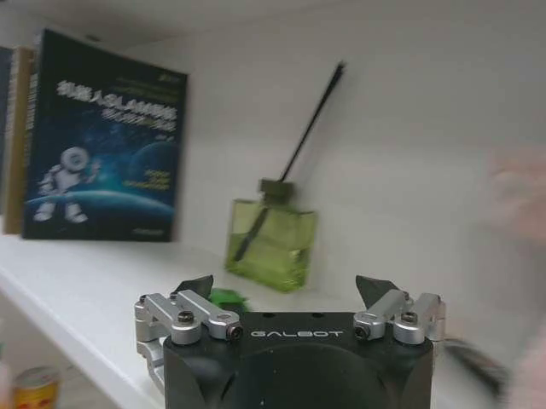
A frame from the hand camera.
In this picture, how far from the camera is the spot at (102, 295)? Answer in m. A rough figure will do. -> Close to 0.28 metres.
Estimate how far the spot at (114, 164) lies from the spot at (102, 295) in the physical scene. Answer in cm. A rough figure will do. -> It comes to 23 centimetres.
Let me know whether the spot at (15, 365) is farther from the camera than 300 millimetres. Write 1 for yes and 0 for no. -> 1
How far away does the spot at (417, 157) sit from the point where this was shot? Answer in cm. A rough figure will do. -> About 32 centimetres from the camera.
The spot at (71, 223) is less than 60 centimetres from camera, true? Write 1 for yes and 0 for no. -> 1
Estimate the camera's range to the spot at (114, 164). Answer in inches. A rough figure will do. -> It's about 18 inches away.
